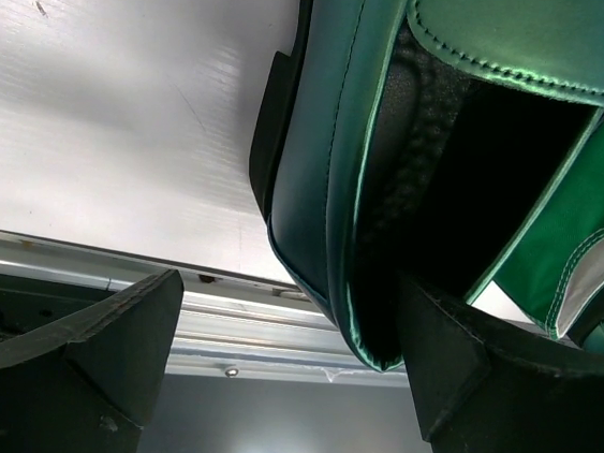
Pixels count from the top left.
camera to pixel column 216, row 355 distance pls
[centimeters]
31.5

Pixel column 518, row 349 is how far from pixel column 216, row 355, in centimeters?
27.2

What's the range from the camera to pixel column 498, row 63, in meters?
0.100

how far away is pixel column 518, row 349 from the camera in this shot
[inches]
2.9

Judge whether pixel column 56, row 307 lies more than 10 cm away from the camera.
yes

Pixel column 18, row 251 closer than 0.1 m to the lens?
no

